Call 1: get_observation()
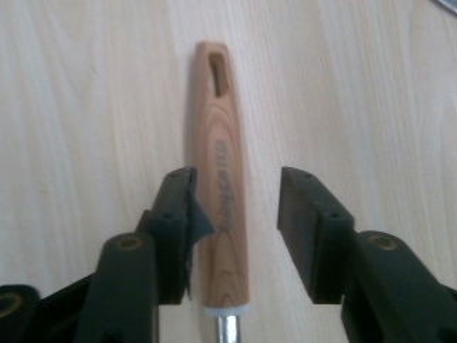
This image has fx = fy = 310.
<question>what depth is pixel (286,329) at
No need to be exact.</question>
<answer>0.15 m</answer>
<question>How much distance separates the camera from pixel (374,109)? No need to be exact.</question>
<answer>0.17 m</answer>
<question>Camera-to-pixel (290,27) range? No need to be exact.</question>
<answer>0.16 m</answer>
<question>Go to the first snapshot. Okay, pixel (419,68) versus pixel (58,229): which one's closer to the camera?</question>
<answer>pixel (58,229)</answer>
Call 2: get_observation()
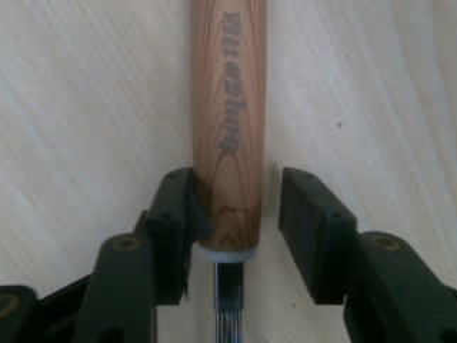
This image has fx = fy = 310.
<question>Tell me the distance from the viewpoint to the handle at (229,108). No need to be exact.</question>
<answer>0.08 m</answer>
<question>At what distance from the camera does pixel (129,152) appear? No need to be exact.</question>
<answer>0.11 m</answer>
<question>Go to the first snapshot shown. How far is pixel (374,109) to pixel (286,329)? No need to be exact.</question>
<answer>0.12 m</answer>
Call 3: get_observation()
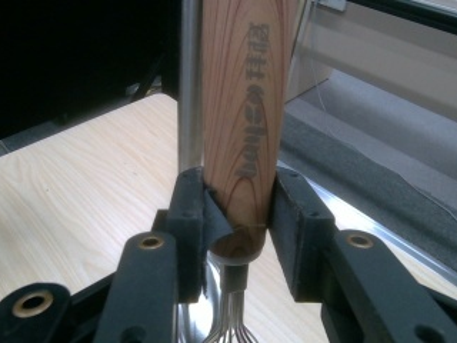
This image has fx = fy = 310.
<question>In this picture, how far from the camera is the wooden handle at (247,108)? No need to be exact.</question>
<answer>0.09 m</answer>
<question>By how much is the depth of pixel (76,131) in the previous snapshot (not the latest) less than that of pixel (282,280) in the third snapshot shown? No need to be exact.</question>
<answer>0.32 m</answer>
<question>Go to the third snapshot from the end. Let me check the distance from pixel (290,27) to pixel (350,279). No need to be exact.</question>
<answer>0.14 m</answer>
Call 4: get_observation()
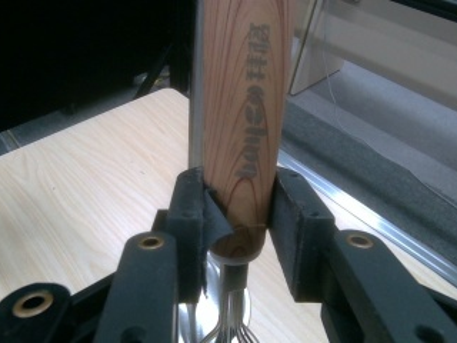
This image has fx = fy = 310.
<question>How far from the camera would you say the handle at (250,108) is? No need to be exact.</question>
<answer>0.09 m</answer>
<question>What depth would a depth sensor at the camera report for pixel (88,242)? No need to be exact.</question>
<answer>0.43 m</answer>
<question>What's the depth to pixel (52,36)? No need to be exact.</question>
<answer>1.08 m</answer>
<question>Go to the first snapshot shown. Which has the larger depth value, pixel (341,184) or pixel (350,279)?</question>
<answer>pixel (341,184)</answer>
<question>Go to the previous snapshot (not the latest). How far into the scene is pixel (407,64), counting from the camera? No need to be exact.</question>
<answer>1.44 m</answer>
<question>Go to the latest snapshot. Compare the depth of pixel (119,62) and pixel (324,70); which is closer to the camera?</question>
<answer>pixel (119,62)</answer>
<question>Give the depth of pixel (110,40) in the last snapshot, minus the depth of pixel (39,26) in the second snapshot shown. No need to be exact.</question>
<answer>1.19 m</answer>
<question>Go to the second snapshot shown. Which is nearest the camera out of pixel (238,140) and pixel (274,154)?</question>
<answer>pixel (238,140)</answer>
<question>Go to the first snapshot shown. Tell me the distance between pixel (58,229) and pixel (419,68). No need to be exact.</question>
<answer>0.20 m</answer>
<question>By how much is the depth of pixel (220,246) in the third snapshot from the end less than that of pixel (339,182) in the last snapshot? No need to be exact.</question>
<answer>1.42 m</answer>
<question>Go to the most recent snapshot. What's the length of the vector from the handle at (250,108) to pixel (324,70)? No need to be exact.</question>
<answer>2.20 m</answer>
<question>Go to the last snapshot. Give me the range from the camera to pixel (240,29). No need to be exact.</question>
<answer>0.08 m</answer>
